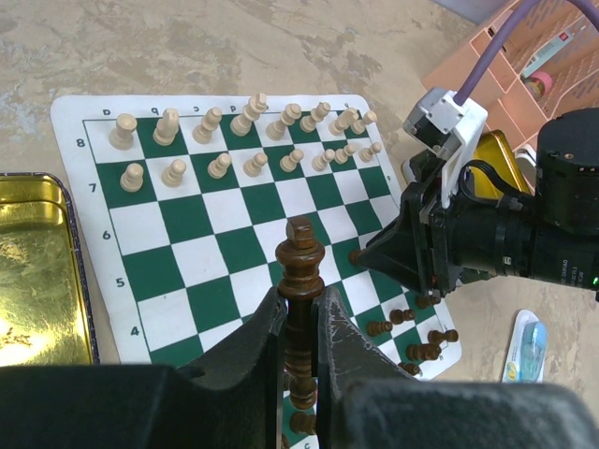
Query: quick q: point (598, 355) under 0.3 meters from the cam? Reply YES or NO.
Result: NO
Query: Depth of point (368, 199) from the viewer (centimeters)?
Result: ~44.9 centimeters
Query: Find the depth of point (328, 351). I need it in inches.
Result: ~3.5 inches
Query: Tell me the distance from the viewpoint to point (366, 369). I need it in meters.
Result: ~0.078 meters
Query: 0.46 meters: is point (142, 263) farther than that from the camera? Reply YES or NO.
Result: NO
